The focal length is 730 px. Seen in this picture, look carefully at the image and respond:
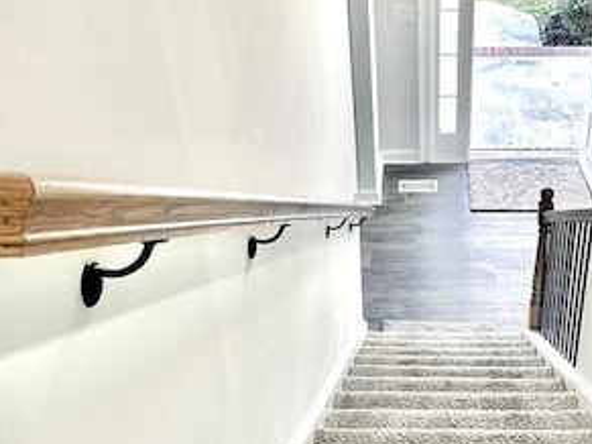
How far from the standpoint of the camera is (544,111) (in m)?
6.40

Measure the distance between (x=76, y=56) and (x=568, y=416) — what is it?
7.17 ft

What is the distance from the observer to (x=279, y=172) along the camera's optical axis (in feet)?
7.07

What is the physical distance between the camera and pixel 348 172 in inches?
159

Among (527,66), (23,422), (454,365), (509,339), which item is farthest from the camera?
(527,66)

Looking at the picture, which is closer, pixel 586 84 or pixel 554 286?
pixel 554 286

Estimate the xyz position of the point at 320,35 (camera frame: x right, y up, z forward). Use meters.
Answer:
(0.11, 0.74, 2.93)

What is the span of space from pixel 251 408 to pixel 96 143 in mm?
927

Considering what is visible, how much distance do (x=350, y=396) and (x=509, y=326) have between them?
1942 millimetres

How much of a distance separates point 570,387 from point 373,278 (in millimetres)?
2277

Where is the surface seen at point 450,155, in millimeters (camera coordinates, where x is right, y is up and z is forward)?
(1324, 565, 6093)

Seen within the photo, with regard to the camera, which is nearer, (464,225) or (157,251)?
(157,251)

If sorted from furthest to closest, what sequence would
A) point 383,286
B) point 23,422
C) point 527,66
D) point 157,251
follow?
point 527,66 → point 383,286 → point 157,251 → point 23,422

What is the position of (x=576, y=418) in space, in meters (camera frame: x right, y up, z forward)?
(0.99, -0.70, 2.45)

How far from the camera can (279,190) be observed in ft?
7.06

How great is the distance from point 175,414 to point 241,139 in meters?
0.67

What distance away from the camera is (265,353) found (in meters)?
1.87

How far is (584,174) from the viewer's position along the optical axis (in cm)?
581

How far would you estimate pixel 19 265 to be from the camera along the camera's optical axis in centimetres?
77

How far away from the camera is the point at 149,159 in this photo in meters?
1.11

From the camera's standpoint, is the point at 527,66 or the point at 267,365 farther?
the point at 527,66

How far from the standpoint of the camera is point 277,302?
2.08 meters

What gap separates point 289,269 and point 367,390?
118 centimetres
